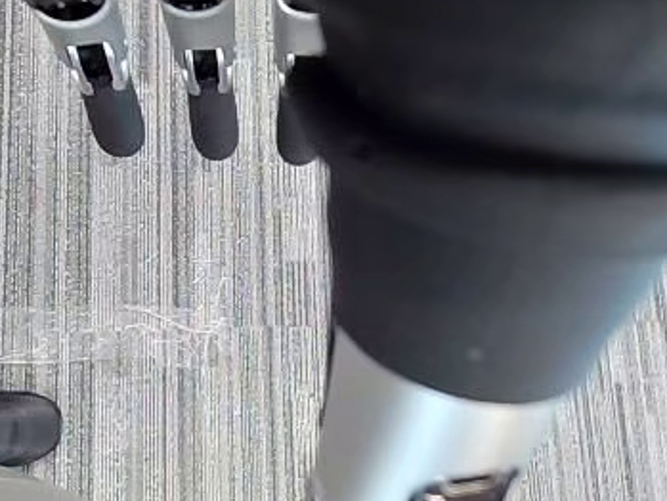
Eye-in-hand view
### Is it the case that the spot at pixel (x=92, y=203) is closer to the camera than the spot at pixel (x=589, y=69)?
No

### Is it the case that the spot at pixel (x=392, y=429) is closer to the camera than the spot at pixel (x=86, y=217)?
Yes

### Is it the case that the spot at pixel (x=52, y=12) is closer to the camera than the spot at pixel (x=373, y=352)?
No

### Please report the distance between the lens and the spot at pixel (x=580, y=245).
83 millimetres

### Report the point-to-point distance between the spot at pixel (x=52, y=12) and the spot at pixel (x=589, y=69).
90 millimetres

